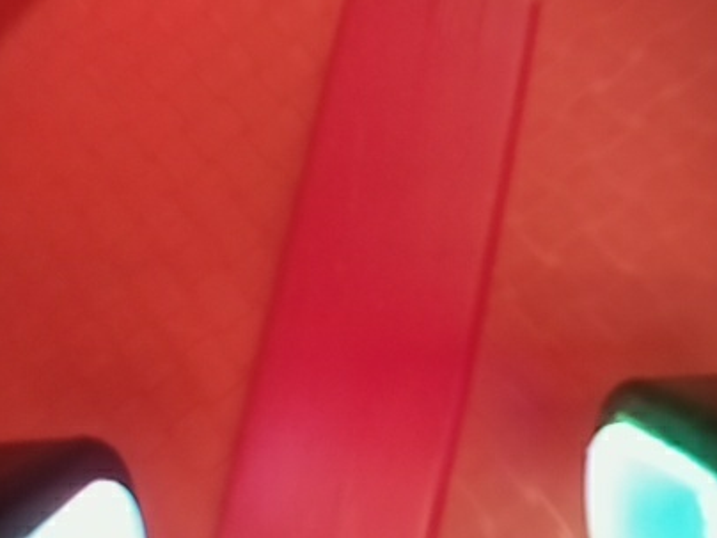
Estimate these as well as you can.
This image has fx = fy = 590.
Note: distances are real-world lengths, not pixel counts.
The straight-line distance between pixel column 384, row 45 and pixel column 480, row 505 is 8.1 centimeters.
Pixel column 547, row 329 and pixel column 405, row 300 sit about 2.4 centimeters from each other.
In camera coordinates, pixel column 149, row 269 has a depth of 10.8 centimeters.
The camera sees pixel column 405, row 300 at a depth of 9.9 centimeters.
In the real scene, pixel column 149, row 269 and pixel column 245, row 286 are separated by 1.9 centimeters, point to point.
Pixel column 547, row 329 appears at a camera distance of 9.5 centimeters.
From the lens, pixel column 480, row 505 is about 9.3 centimeters away.
